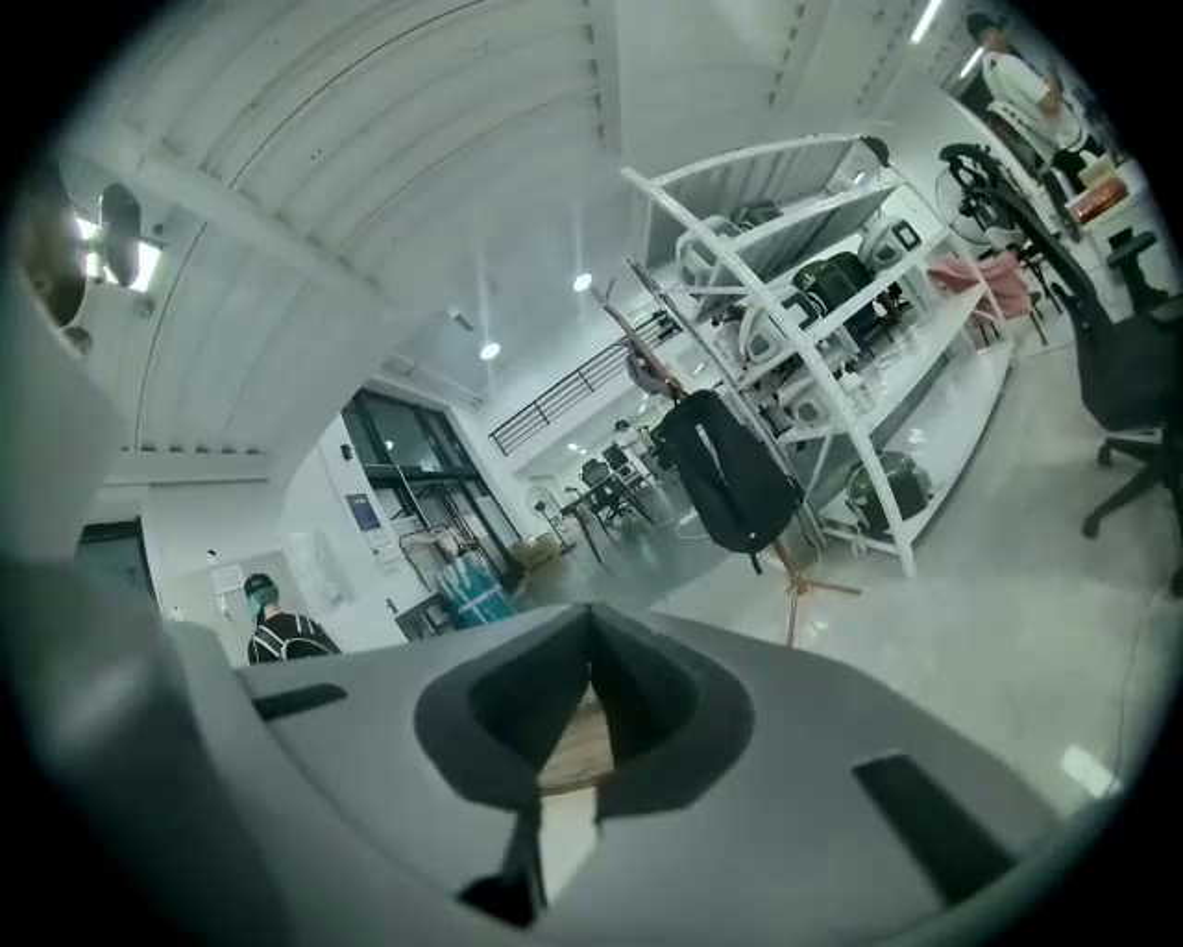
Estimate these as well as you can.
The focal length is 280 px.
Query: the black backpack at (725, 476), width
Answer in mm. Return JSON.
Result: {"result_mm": 310}
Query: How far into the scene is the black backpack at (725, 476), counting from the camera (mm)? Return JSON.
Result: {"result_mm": 866}
